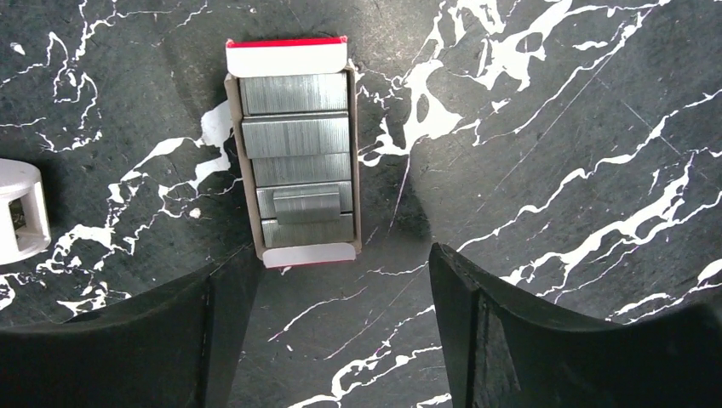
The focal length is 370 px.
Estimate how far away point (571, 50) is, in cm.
13.1
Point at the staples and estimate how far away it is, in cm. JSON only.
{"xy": [298, 161], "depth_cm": 13.0}
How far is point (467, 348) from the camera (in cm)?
10.2
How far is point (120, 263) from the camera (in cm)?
14.9
